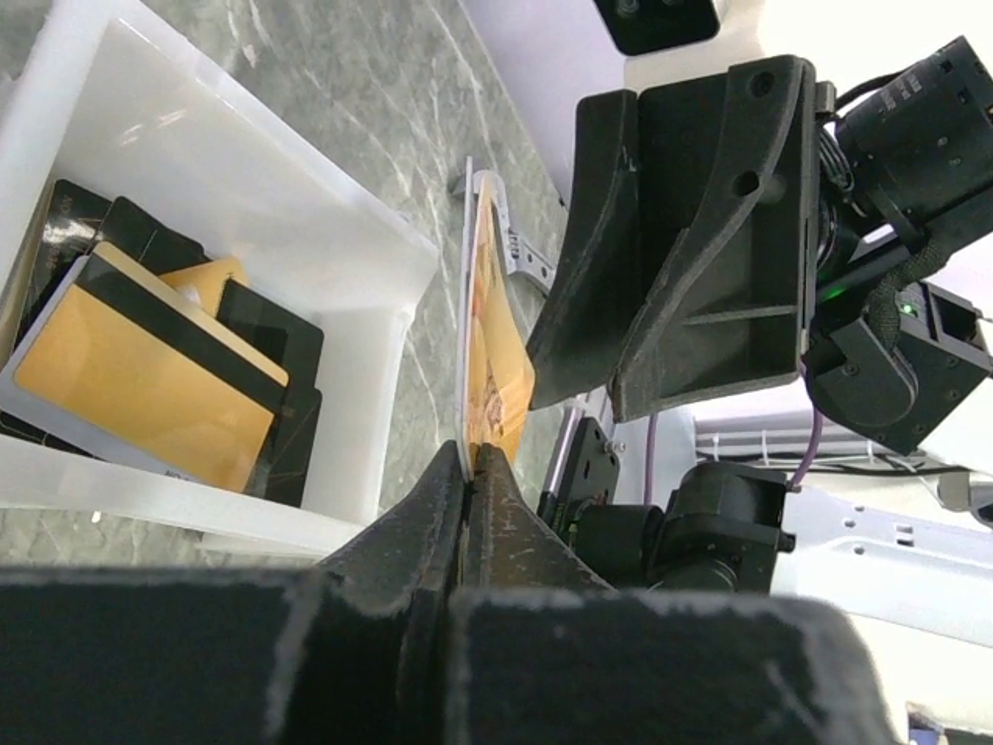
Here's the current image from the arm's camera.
Operator: What distance along the pointing axis separates the jaws from the white bin at pixel column 123, row 116, in cm? Roughly is fine.
Robot: 10 cm
Operator: How far must the arm move sideways so the gripper is aligned with the white bin at pixel column 123, row 116, in cm? Roughly is fine.
Robot: left: 10 cm
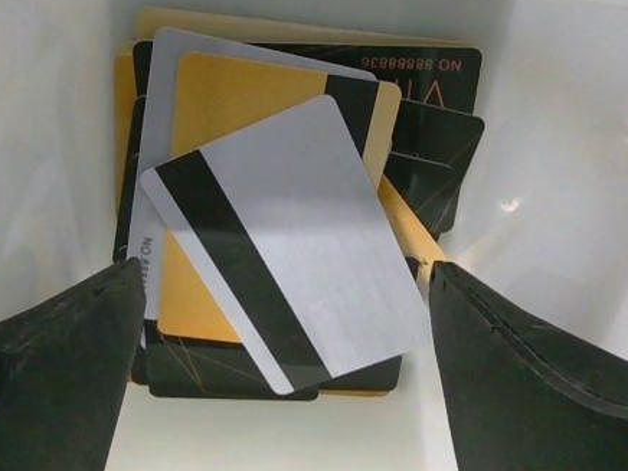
Operator: How far must the arm move sideways so the gripper is aligned with the card at pixel column 317, row 327, in cm? Roughly is fine.
Robot: right: 1 cm
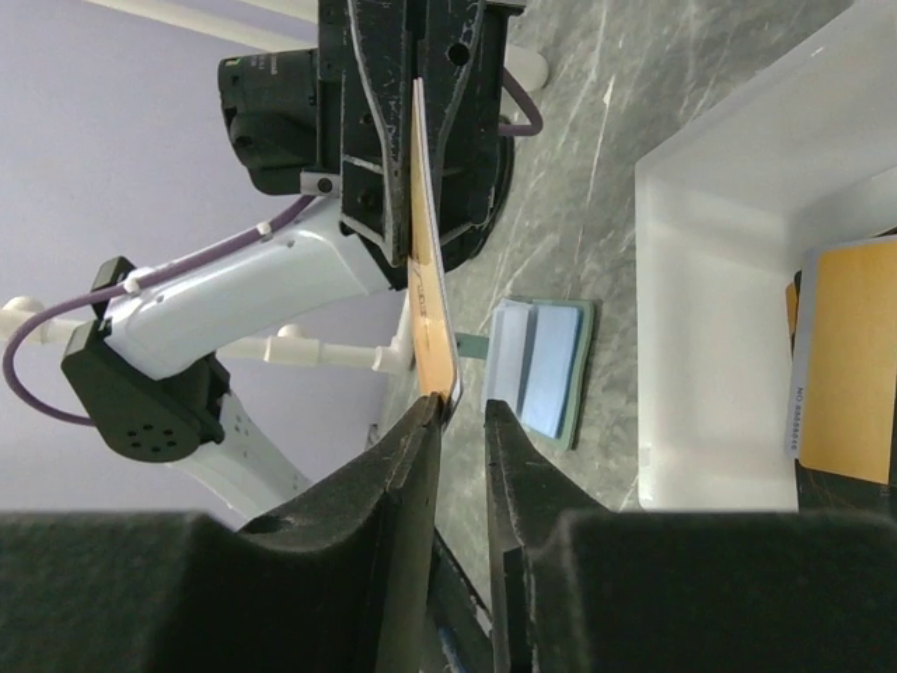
Operator: How far must the arm move sideways so the gripper is aligned with the white bin at pixel column 892, row 126, in cm? Roughly is fine.
Robot: right: 15 cm
